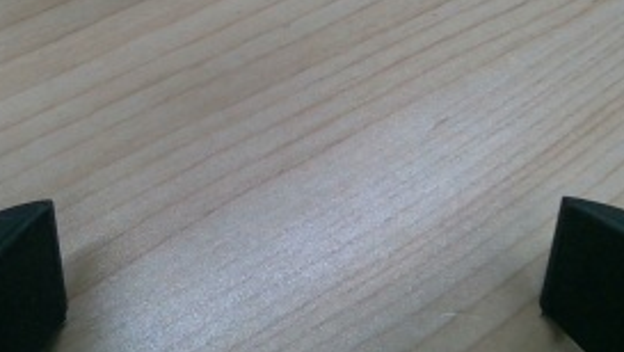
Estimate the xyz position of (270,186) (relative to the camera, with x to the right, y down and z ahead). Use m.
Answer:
(-0.012, 0.003, 0.136)

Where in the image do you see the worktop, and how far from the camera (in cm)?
(280, 85), 15.2 cm

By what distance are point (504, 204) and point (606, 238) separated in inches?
2.18

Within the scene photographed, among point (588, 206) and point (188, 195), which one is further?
point (188, 195)

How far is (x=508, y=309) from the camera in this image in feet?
0.416

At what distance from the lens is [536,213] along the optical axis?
0.141 m

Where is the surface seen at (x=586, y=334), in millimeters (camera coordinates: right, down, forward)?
(47, 28, 92)

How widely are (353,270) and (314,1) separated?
0.309 ft

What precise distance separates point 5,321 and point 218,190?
69 millimetres

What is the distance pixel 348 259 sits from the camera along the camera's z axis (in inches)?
5.06

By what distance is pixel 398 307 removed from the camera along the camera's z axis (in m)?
0.124

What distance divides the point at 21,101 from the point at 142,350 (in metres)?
0.085

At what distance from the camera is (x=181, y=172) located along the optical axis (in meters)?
0.135

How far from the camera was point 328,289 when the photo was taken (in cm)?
12.4

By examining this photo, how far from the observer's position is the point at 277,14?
0.545 ft

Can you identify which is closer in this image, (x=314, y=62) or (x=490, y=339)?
(x=490, y=339)

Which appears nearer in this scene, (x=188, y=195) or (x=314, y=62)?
(x=188, y=195)

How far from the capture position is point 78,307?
115 mm
